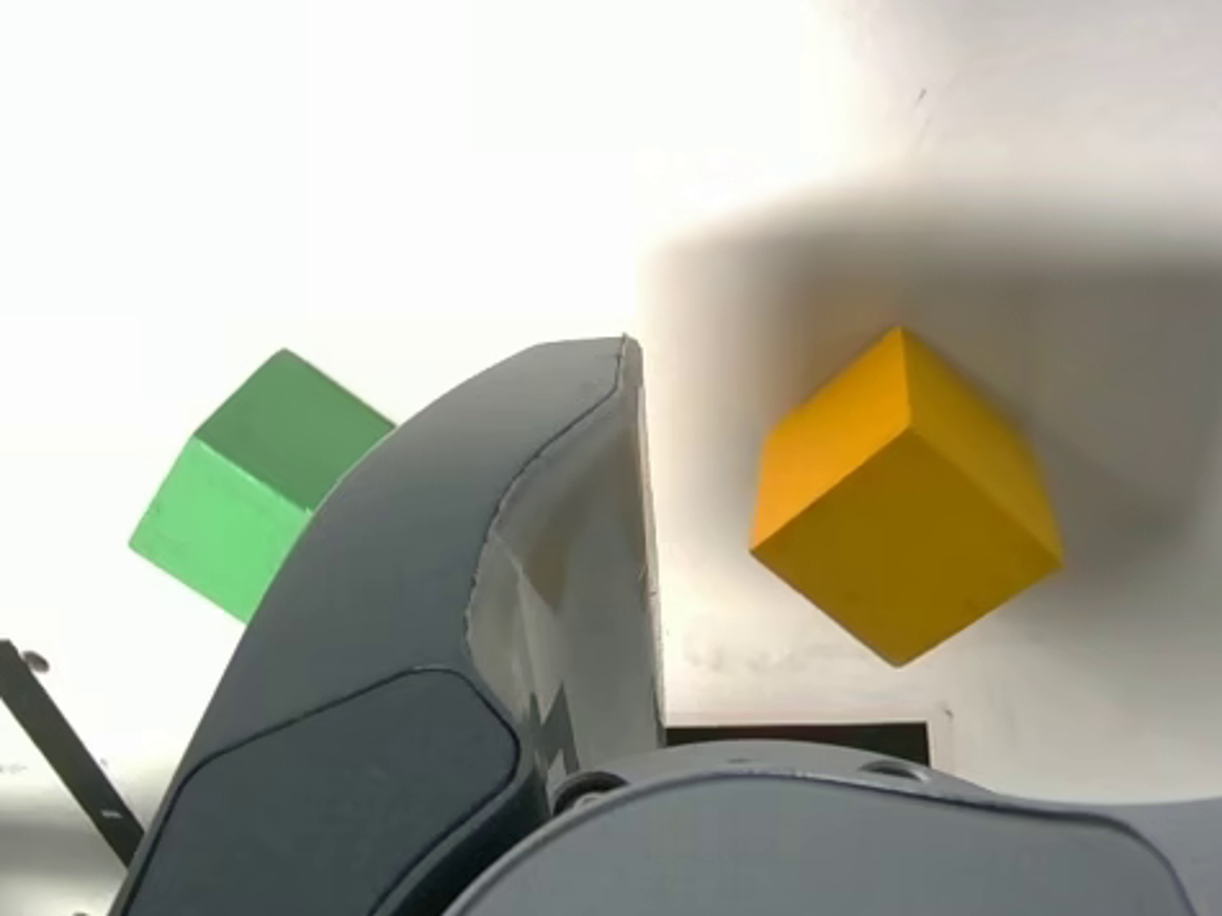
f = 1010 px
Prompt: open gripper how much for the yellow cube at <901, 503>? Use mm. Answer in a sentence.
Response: I'd say 55 millimetres.

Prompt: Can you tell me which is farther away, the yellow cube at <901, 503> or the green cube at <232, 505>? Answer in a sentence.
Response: The green cube is more distant.

